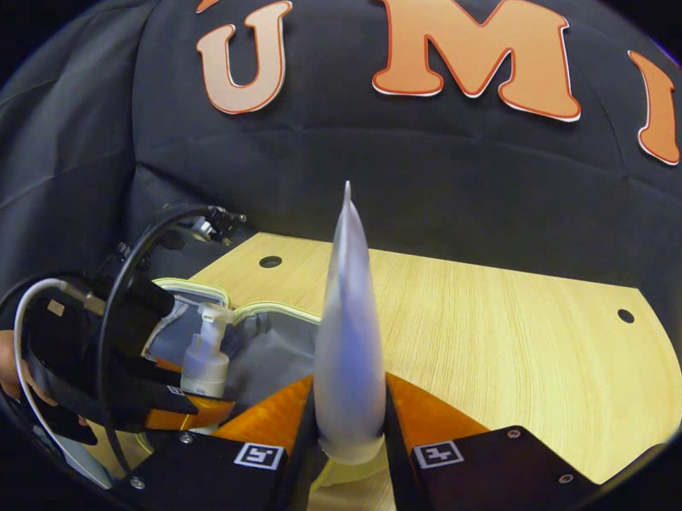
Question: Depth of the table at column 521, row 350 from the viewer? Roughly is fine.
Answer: 34 cm.

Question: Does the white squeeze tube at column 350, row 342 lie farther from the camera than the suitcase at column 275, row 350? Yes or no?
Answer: No.

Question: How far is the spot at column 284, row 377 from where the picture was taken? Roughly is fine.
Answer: 30 cm.

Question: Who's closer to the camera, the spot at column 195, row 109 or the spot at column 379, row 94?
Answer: The spot at column 379, row 94.

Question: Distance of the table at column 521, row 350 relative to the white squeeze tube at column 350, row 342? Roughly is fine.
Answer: 39 cm.

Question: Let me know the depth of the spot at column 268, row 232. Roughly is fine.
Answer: 68 cm.

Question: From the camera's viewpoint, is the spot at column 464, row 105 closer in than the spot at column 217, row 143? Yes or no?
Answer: Yes.

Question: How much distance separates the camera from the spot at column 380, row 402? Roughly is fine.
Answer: 10 cm.

